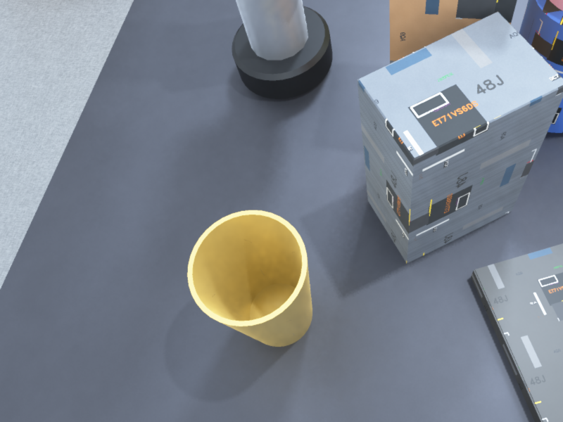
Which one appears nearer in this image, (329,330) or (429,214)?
(429,214)

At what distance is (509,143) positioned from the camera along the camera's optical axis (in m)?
0.311

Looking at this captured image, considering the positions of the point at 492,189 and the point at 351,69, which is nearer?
the point at 492,189

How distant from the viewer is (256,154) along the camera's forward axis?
0.486 metres

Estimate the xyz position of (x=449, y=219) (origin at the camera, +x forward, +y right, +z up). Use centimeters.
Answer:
(37.3, 11.7, -0.6)

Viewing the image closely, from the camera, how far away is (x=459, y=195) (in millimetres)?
345

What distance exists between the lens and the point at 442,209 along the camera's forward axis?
35.2 cm

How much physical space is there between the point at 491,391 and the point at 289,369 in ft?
0.463

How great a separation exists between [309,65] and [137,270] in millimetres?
235

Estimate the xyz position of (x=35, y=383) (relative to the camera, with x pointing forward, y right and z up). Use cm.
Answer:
(42.8, -19.7, -13.8)

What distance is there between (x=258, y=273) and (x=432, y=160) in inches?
6.65

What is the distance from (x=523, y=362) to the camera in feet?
1.165

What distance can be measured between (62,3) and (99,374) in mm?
1903

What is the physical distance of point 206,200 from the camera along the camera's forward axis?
0.474 m

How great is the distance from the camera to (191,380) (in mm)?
407

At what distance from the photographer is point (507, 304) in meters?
0.373

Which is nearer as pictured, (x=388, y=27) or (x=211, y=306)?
(x=211, y=306)
